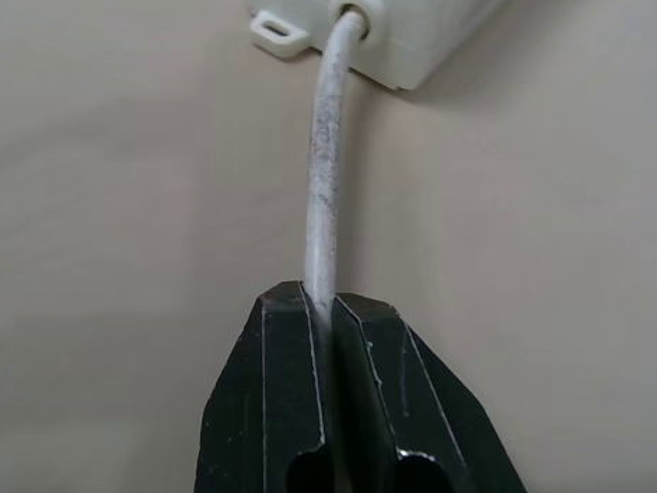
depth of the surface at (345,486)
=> 72 mm.
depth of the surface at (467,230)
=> 134 mm.
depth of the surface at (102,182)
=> 126 mm.
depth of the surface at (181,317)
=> 111 mm.
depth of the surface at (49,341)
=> 104 mm.
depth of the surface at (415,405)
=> 67 mm.
